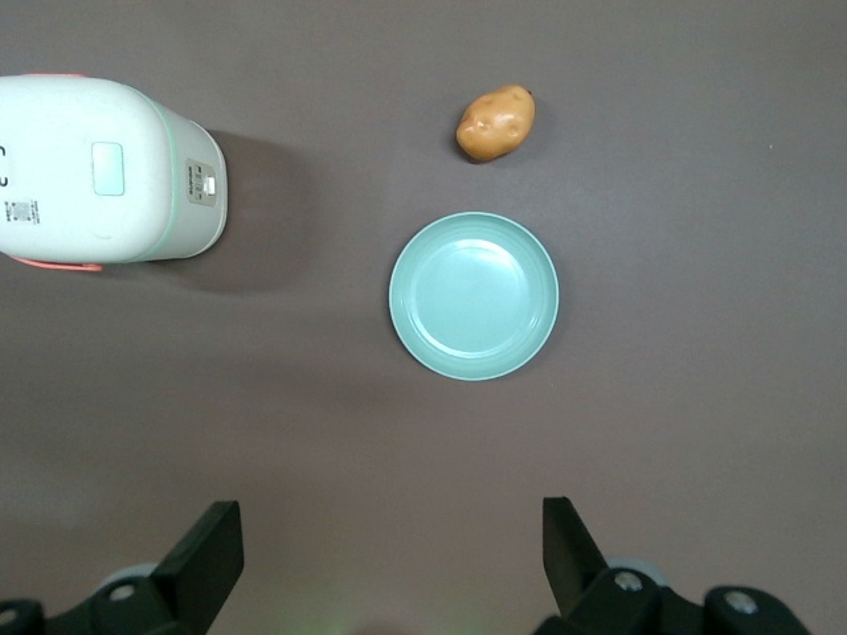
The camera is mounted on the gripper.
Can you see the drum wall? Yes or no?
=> no
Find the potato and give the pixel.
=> [498, 123]
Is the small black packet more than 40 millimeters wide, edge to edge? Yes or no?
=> not in view
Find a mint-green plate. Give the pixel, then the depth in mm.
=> [475, 295], 612 millimeters
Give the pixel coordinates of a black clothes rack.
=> not in the image
